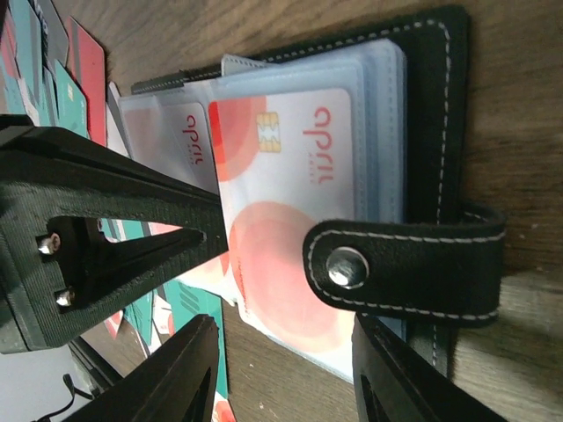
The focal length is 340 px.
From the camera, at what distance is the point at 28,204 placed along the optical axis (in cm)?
9.5

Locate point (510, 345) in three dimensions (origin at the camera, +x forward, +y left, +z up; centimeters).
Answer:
(8.2, -5.6, -3.3)

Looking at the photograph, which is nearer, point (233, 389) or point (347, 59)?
point (347, 59)

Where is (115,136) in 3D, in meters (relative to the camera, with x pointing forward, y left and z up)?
(0.211, 0.101, 0.046)

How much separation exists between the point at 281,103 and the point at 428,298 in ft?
0.196

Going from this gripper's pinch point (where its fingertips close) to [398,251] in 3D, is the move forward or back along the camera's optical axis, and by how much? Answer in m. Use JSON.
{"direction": "back", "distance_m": 0.025}

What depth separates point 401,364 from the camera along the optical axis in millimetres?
65

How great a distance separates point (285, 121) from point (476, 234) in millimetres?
54

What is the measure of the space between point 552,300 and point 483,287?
0.023 meters

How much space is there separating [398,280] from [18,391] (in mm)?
848

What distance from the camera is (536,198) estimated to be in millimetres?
70

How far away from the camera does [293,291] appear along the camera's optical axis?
11.0 centimetres

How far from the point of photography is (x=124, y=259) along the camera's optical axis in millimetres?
136

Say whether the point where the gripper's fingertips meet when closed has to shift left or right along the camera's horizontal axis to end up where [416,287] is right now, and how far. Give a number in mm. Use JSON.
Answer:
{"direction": "right", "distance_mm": 26}

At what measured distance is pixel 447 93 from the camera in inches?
2.89

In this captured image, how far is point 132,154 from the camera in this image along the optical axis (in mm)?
170

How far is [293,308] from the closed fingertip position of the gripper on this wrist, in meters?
0.018

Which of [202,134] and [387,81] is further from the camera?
[202,134]

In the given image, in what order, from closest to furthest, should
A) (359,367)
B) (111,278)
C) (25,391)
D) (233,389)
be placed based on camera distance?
(359,367), (111,278), (233,389), (25,391)

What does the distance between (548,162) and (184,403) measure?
0.291ft

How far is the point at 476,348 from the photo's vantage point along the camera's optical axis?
0.089 m

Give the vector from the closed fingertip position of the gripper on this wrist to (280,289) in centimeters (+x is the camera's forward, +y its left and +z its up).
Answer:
(2.0, 0.1, 0.8)

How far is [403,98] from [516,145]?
0.025 metres

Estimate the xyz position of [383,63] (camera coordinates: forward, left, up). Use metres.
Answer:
(0.073, -0.022, 0.031)

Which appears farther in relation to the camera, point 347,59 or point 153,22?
point 153,22

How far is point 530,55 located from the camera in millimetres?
64

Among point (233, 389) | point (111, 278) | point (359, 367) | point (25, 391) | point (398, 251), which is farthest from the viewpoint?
point (25, 391)
